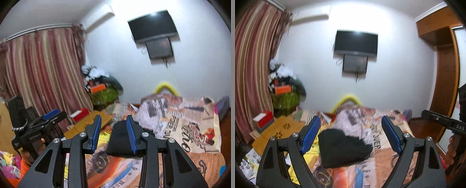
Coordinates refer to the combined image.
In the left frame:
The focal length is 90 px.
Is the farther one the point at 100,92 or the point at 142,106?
the point at 100,92

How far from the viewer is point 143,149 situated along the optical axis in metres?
0.067

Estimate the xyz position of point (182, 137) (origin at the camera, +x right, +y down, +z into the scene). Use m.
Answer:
(0.367, 0.219, 0.323)

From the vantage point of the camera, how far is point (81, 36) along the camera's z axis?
1.824 m

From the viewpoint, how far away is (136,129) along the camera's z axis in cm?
8.9

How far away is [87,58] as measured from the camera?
2166 mm

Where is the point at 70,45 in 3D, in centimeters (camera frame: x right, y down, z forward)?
(-100.0, -117.7, 168.6)

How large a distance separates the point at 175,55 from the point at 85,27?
2.008 meters

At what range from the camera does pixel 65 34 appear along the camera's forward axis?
1.569 m

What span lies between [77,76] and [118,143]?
172.6 centimetres

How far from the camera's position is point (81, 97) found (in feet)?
6.071

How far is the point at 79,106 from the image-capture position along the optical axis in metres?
1.815

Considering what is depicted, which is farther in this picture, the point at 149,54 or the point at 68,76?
the point at 68,76

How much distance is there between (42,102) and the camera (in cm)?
129.3

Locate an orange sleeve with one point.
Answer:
(24, 163)

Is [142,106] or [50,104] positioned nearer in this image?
[142,106]

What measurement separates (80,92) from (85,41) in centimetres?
137.3

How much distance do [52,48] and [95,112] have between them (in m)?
1.638
